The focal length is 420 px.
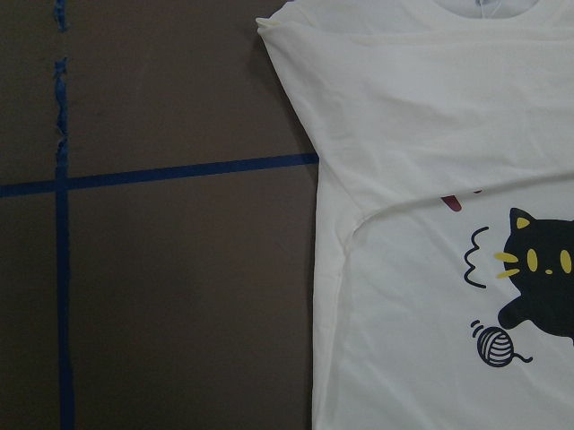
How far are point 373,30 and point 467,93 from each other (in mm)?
106

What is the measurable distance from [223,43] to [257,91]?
0.057m

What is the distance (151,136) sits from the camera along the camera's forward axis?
35.4cm

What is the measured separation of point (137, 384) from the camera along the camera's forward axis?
308 millimetres

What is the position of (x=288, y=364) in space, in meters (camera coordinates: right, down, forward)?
(0.001, 0.112, 0.319)

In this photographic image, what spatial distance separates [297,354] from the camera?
12.66 inches

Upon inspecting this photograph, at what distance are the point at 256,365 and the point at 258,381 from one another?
0.011 metres

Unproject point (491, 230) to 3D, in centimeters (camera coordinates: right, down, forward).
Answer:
(17.4, 1.1, 35.5)

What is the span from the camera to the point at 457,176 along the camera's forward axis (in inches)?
14.20

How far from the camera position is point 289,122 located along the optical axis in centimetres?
36.8

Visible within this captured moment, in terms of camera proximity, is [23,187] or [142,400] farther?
[23,187]

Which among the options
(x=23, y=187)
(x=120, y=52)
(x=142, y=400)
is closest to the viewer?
(x=142, y=400)

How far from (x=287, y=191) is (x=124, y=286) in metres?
0.150

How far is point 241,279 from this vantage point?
332 millimetres

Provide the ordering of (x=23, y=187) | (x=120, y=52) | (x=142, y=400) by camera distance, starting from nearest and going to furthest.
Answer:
1. (x=142, y=400)
2. (x=23, y=187)
3. (x=120, y=52)

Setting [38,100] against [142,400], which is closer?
[142,400]

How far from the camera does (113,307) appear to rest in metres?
0.320

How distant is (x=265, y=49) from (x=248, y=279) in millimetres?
210

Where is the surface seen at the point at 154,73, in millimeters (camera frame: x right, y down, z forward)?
(-117, -128, 369)

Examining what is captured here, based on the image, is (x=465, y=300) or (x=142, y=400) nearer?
(x=142, y=400)

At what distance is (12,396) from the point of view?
0.984ft

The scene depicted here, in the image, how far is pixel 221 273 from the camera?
0.332 m

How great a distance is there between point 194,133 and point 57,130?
0.113 m
